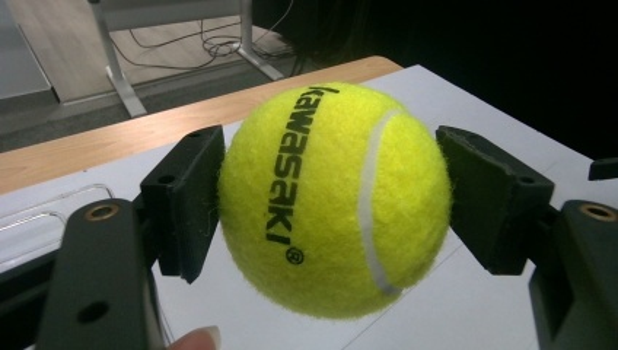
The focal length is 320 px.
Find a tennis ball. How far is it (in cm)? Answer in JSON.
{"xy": [335, 185], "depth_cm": 7.6}
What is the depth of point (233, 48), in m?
2.08
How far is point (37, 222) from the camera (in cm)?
28.8
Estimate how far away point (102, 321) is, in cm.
4.9
